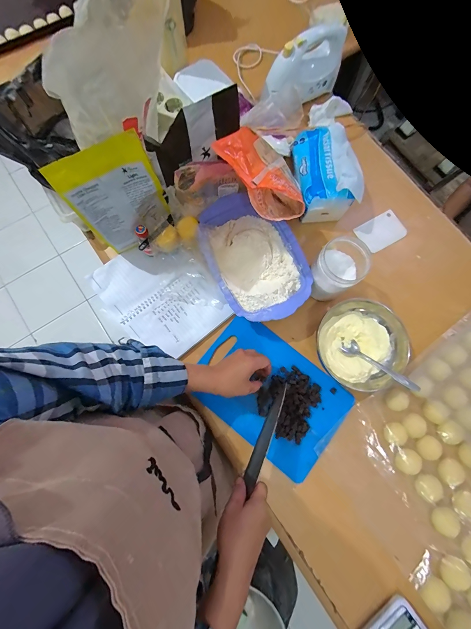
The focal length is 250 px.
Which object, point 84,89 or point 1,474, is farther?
point 84,89

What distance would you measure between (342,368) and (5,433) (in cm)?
49.0

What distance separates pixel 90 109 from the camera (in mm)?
319

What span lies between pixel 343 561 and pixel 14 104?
1019 millimetres

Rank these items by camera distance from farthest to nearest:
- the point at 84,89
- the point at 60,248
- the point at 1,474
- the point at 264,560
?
the point at 60,248
the point at 264,560
the point at 84,89
the point at 1,474

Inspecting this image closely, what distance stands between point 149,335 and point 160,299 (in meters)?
0.08

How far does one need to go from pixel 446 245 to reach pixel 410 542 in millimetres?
619

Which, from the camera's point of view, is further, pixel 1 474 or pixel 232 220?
pixel 232 220

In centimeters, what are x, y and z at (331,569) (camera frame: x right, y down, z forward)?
(17.8, 47.4, 47.4)

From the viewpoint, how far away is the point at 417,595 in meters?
0.44

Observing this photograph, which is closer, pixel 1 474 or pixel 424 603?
pixel 1 474

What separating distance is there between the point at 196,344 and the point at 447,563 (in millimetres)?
599

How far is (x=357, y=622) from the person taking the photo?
0.44 meters

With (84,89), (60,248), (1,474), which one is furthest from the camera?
(60,248)

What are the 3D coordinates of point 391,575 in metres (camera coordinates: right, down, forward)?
(0.279, 0.466, 0.457)

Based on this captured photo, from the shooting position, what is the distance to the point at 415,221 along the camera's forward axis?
0.61 m

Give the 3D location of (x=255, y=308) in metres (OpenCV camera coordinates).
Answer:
(0.040, -0.012, 0.507)

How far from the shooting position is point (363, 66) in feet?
3.26

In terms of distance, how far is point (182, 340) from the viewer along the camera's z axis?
0.53 m

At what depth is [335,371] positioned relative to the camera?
1.618 feet

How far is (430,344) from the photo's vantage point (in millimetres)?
527

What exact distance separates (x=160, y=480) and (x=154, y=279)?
1.333ft

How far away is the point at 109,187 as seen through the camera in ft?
1.43
